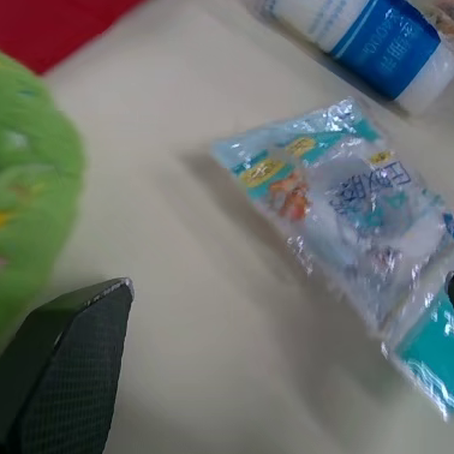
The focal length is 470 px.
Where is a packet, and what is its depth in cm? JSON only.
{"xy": [359, 217], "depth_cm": 14.2}
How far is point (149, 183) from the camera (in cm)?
13.0
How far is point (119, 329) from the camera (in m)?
0.095
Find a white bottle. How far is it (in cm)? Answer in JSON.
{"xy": [362, 23], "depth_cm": 18.7}
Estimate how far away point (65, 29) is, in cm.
13.9
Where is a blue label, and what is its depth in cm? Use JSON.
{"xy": [392, 41], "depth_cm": 18.8}
